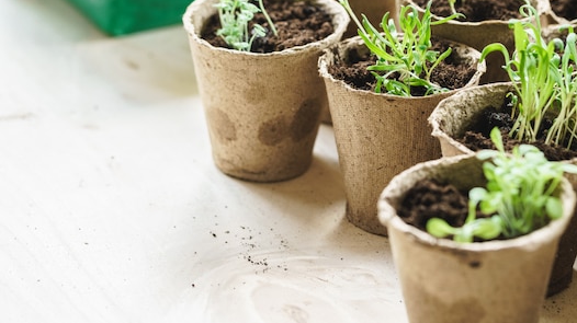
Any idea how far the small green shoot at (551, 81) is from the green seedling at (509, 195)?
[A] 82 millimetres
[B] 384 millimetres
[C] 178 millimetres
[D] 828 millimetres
[A] 82 millimetres
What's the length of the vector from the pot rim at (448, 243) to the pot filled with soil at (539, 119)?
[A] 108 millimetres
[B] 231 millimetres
[A] 108 millimetres
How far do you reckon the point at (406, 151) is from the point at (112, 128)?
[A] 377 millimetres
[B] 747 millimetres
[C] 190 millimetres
[C] 190 millimetres
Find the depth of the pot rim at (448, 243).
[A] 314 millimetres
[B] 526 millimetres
[B] 526 millimetres
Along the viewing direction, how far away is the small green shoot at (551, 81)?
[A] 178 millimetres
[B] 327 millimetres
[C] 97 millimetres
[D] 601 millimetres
[D] 601 millimetres
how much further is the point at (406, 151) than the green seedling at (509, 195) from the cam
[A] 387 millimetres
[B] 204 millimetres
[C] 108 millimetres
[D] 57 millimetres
[C] 108 millimetres
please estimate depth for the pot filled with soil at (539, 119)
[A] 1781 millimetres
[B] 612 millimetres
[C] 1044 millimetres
[B] 612 millimetres
